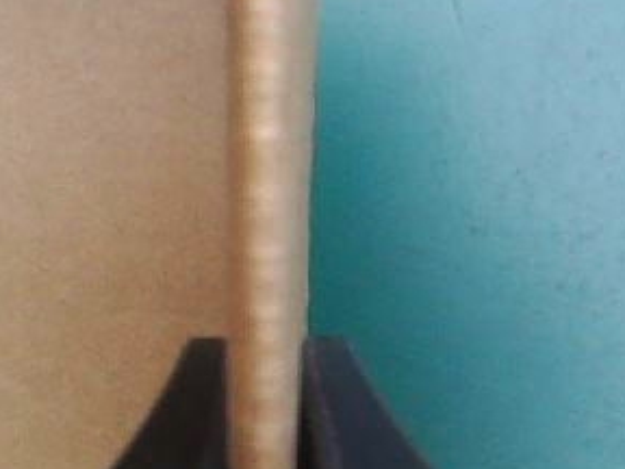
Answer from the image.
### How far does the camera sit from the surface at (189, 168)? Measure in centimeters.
Approximately 18.4 centimeters

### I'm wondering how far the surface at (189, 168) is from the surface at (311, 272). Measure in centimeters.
Approximately 13.0 centimeters

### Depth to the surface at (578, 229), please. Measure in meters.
Approximately 0.301 meters

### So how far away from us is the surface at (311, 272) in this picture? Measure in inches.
Approximately 12.2 inches

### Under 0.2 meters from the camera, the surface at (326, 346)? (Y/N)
Y

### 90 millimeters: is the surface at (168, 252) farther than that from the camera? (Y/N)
Y

